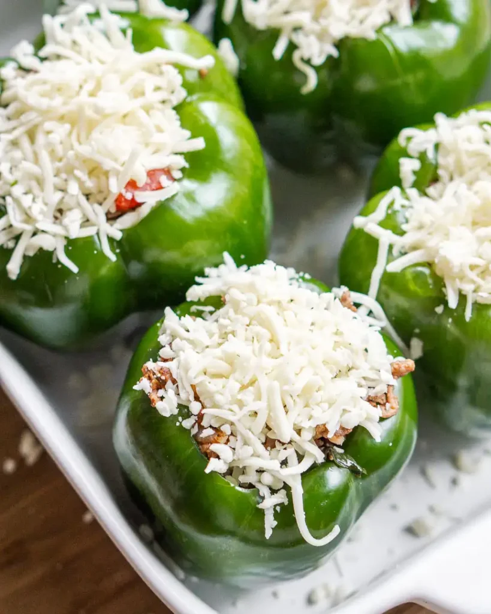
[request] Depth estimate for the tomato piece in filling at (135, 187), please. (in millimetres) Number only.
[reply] 370
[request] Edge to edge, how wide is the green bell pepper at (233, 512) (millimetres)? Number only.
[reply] 92
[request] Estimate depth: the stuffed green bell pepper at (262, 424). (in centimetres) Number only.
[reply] 32.3
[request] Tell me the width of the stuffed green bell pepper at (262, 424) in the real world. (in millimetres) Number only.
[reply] 92
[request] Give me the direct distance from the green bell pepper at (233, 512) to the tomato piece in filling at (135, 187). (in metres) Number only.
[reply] 0.110
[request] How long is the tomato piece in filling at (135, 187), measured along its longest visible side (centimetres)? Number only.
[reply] 2.1
